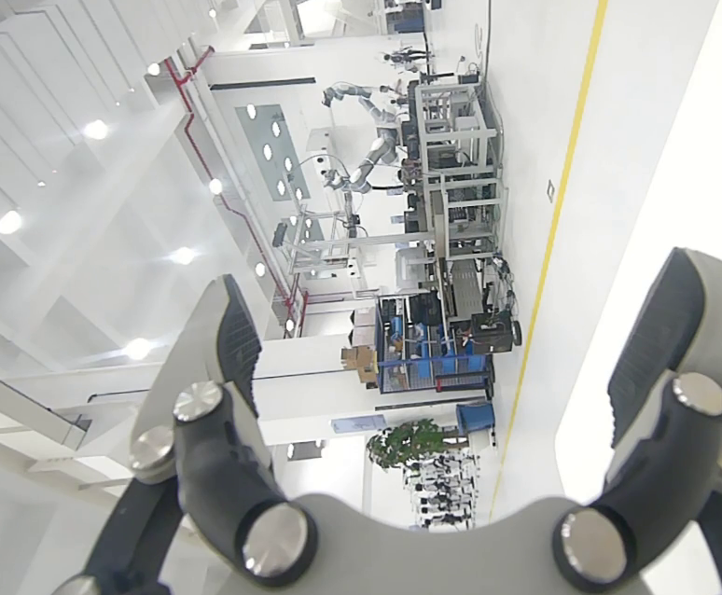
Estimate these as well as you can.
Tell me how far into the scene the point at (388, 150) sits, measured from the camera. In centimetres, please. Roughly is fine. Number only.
411
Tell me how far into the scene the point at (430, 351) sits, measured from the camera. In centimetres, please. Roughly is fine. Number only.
558
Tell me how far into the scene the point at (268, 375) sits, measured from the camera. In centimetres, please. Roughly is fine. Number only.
691
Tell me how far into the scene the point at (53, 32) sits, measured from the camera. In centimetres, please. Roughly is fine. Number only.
308
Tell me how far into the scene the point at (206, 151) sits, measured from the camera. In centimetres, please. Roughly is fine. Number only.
642
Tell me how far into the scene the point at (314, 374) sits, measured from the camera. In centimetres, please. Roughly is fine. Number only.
672
